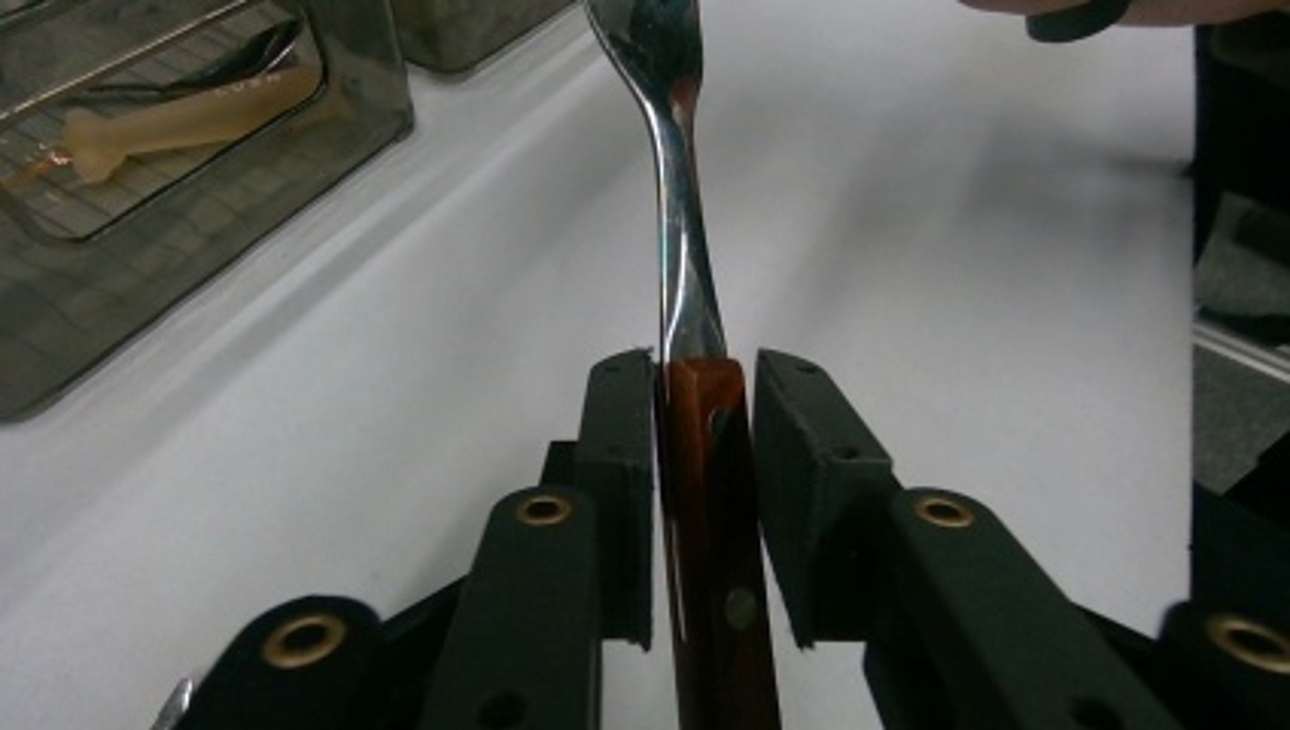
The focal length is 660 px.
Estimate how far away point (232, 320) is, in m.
0.180
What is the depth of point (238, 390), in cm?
16.8
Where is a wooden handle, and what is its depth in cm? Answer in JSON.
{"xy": [728, 701], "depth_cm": 7.9}
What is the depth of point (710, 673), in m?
0.081
